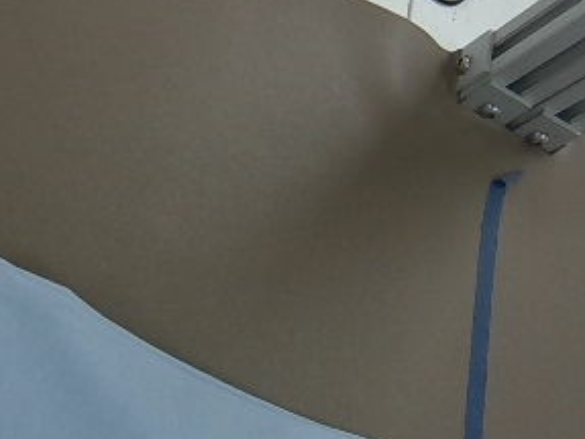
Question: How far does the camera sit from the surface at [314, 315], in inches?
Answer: About 15 in.

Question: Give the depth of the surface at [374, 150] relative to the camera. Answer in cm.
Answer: Around 43 cm.

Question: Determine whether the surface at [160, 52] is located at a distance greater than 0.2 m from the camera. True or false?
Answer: true

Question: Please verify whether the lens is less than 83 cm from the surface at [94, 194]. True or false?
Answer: true

